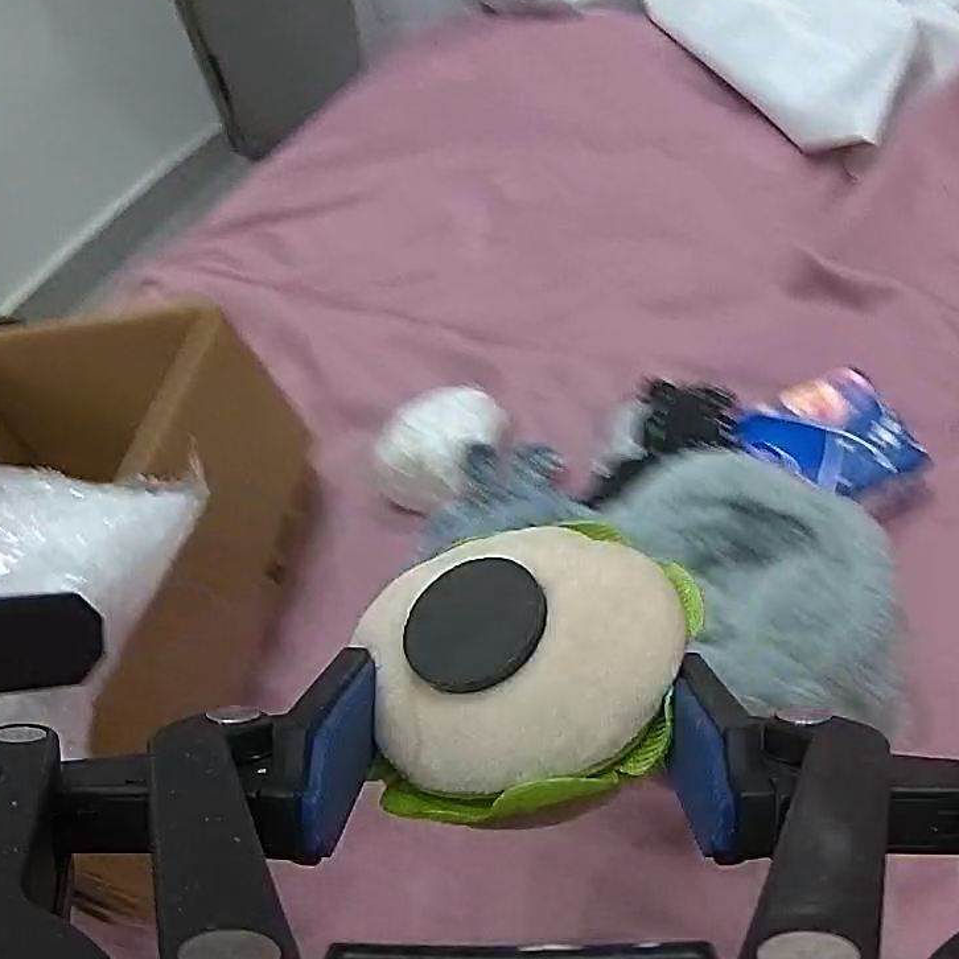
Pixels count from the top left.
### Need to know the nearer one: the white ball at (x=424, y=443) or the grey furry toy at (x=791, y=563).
the grey furry toy

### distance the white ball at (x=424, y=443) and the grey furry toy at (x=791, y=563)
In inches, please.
6 inches

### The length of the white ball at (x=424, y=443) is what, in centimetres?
5 centimetres

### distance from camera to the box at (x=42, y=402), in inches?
15 inches

